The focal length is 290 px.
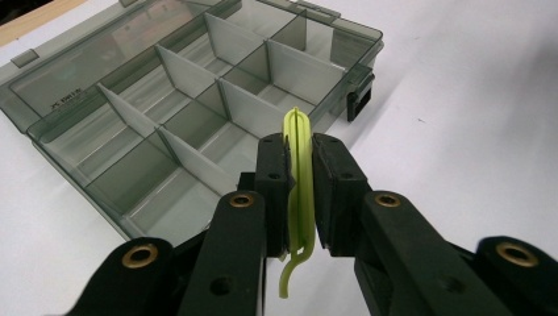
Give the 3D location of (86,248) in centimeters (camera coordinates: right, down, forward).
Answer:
(-11.3, 5.3, 16.6)

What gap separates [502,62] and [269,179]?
0.259 metres

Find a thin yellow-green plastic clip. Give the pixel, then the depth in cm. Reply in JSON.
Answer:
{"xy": [299, 178], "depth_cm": 9.6}

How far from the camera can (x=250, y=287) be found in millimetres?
49

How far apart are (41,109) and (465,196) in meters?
0.315

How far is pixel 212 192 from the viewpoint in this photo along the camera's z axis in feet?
0.593

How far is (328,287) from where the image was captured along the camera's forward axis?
0.147 metres

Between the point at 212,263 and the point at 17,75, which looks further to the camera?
the point at 17,75

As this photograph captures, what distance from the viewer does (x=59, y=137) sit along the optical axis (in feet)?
0.596

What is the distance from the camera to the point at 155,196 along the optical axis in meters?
0.180

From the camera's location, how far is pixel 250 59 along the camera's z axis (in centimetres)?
19.4

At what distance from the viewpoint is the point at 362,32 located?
0.668 ft

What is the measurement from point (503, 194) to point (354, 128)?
97 mm

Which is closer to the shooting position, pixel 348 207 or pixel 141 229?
pixel 348 207

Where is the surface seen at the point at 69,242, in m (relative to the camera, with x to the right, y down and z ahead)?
(-0.125, 0.050, 0.168)

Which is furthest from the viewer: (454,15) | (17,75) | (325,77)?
(454,15)

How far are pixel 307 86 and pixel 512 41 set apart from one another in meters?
0.195

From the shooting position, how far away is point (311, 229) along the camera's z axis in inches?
3.51
